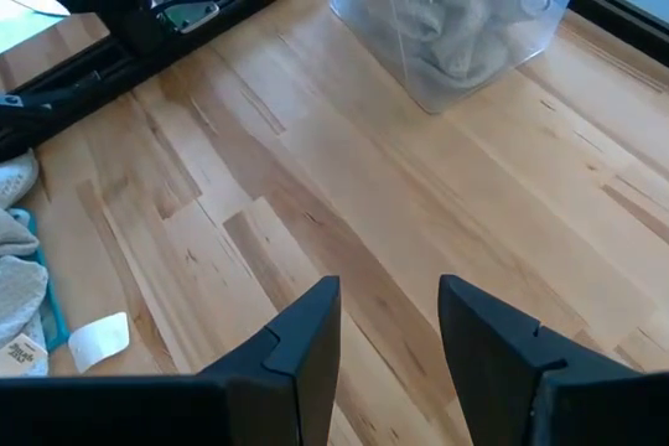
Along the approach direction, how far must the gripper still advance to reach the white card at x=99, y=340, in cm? 17.2 cm
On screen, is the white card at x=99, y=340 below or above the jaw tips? Below
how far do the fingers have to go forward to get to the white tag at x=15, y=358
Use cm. 14.6 cm
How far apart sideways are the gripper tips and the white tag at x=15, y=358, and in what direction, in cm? Left: 26.7 cm
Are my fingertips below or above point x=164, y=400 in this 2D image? Above
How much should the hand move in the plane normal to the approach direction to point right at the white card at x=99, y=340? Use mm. Left: 220 mm; down: 145 mm
